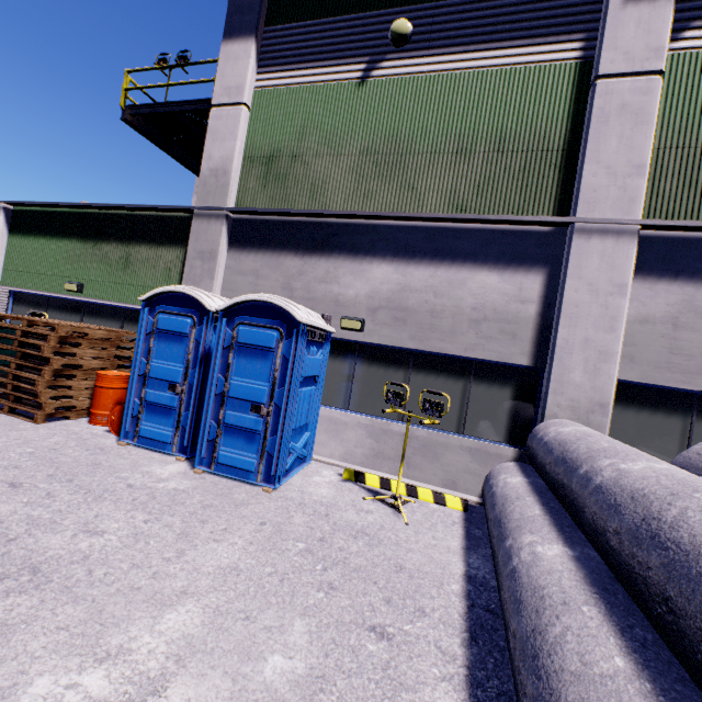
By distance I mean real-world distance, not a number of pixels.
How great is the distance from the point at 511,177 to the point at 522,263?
5.41 ft

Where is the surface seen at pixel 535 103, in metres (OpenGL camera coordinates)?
(3.39, 4.54, -6.45)

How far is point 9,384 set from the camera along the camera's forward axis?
22.9 ft

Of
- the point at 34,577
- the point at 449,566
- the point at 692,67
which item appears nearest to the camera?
the point at 34,577

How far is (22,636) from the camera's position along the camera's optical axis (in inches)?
94.7

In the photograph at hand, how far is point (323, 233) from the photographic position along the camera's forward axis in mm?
7574

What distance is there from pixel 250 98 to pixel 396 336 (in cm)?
665

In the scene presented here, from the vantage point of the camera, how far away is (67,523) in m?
3.75

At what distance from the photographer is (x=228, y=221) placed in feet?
26.8

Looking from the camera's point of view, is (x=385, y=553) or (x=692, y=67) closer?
(x=385, y=553)

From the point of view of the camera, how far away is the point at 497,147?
21.7 ft

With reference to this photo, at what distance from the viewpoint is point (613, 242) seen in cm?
578

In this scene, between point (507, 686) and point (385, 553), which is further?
point (385, 553)

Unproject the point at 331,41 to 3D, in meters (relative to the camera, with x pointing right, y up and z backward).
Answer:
(-0.42, 6.86, -7.77)

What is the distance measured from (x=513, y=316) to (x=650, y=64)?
457 cm

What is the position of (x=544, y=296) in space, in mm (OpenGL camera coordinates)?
(3434, 963, -6227)

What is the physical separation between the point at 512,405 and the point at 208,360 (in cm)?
553

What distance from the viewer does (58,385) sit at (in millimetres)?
7352

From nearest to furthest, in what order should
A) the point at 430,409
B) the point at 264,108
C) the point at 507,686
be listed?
the point at 507,686, the point at 430,409, the point at 264,108

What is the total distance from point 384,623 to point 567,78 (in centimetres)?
874

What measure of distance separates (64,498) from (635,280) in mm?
8853

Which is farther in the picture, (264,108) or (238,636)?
(264,108)

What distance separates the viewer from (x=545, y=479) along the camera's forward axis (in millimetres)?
4574
